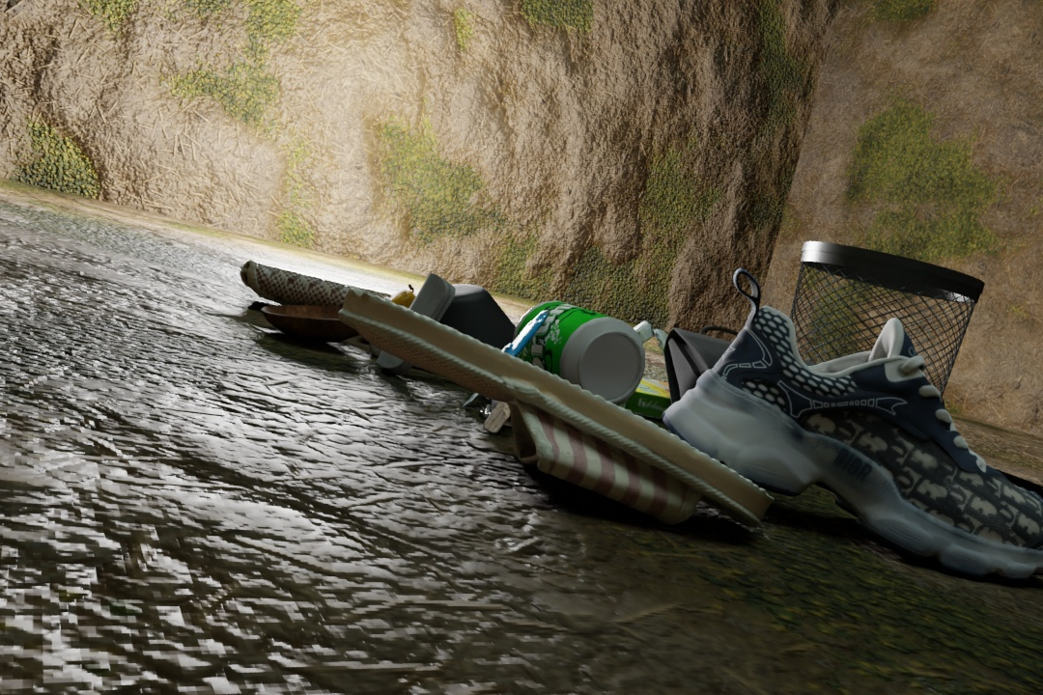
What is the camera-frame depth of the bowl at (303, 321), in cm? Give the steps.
Opposite edges: (269, 322), (353, 329)
Physical size across the view ≈ 7.7 cm
Size in pixels = √((353 − 269)² + (329 − 322)²) = 84 px
Focal length ≈ 890 px
Distance = focal length × physical size / size in pixels = 890 × 7.7 / 84 = 81.6 cm
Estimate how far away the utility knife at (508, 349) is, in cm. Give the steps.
Opposite edges: (543, 310), (467, 408)
Physical size across the view ≈ 10.6 cm
Size in pixels = √((543 − 467)² + (408 − 310)²) = 124 px
Distance = focal length × physical size / size in pixels = 890 × 10.6 / 124 = 76.1 cm
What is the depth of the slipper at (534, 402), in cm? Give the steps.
Opposite edges: (339, 314), (759, 519)
Physical size across the view ≈ 26.2 cm
Size in pixels = √((759 − 339)² + (519 − 314)²) = 467 px
Distance = focal length × physical size / size in pixels = 890 × 26.2 / 467 = 49.9 cm
